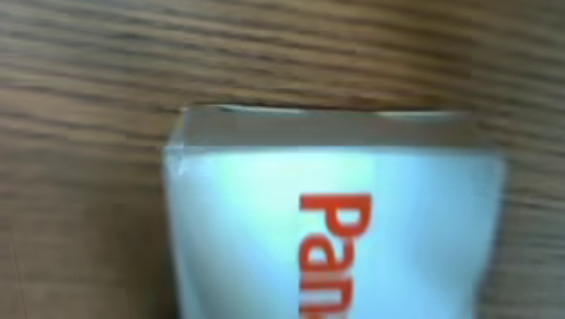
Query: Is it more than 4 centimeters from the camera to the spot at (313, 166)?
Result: Yes.
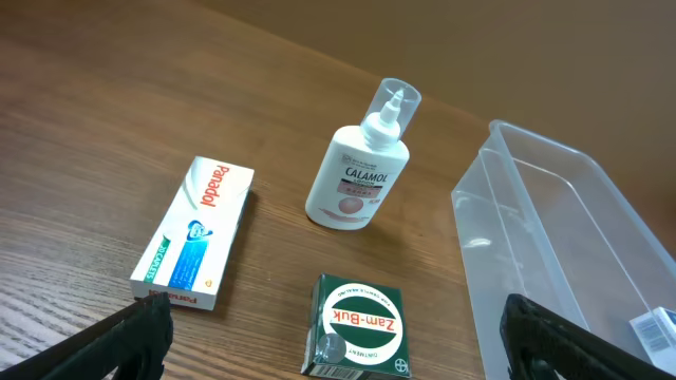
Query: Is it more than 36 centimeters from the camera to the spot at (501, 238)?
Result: No.
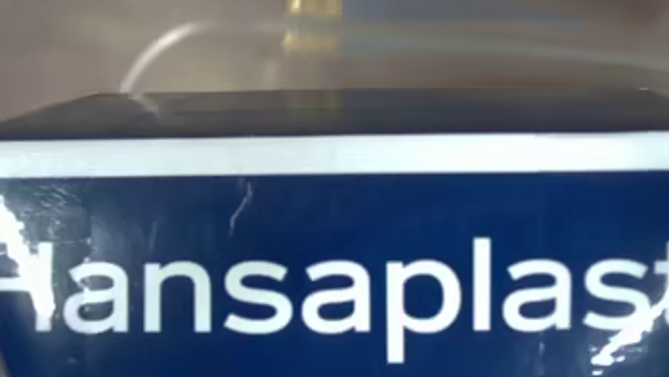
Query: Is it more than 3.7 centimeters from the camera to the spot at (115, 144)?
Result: Yes.
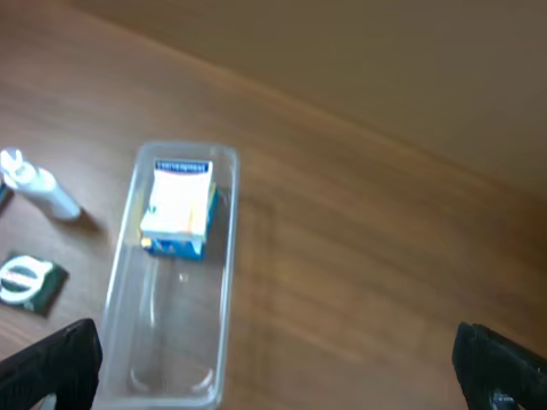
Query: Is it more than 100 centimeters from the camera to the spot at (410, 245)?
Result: No.
